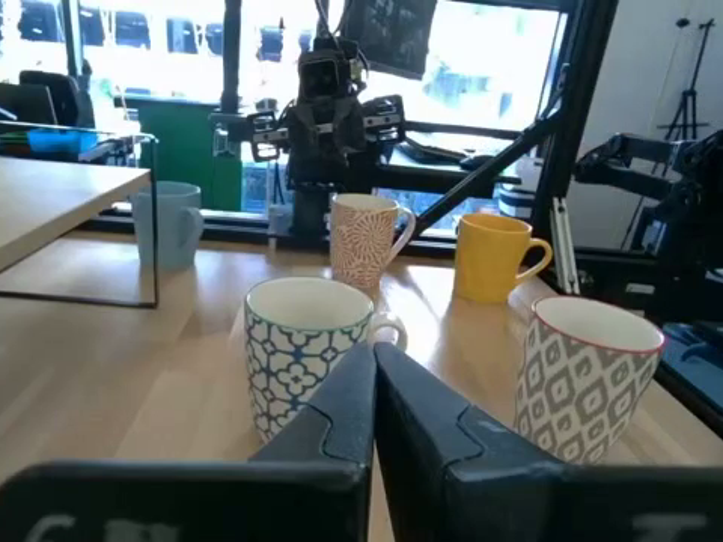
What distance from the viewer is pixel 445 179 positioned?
1198 mm

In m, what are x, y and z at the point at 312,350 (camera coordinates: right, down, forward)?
(-0.029, 0.046, 0.284)

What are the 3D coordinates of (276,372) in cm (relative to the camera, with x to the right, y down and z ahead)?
(-5.2, 6.2, 29.2)

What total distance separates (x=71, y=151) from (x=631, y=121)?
2.903 metres

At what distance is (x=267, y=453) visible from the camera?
59mm

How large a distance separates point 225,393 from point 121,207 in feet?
1.674

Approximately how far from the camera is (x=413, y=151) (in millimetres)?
1273

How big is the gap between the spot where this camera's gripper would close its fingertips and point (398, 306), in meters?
0.478

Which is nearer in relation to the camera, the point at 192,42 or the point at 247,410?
the point at 247,410

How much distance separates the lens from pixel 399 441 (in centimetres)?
7.9

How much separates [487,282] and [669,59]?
2.890m

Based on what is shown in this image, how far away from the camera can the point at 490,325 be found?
0.566m

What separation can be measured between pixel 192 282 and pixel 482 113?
304.1 centimetres

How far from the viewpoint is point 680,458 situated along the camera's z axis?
38.4cm

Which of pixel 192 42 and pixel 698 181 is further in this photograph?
pixel 192 42

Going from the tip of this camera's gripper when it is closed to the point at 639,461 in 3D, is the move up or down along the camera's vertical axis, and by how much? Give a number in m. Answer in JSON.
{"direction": "down", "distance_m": 0.122}

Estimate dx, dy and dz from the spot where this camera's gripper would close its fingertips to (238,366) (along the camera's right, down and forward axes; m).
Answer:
(-0.111, 0.065, 0.315)

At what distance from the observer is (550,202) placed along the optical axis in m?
0.761

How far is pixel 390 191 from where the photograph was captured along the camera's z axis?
1.256 metres

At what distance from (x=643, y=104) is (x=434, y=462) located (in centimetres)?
335.1

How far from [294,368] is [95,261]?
448 millimetres

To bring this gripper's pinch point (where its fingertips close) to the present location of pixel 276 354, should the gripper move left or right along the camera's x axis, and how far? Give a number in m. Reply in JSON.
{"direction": "left", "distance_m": 0.053}

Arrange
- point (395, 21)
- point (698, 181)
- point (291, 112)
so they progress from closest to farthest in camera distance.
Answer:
point (291, 112)
point (698, 181)
point (395, 21)

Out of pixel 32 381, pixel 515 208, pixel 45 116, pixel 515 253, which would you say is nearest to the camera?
pixel 32 381

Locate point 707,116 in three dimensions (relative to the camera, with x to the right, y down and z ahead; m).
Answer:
(1.937, -0.868, 2.889)

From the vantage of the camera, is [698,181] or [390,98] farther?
[698,181]

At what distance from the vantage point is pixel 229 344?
0.459 metres
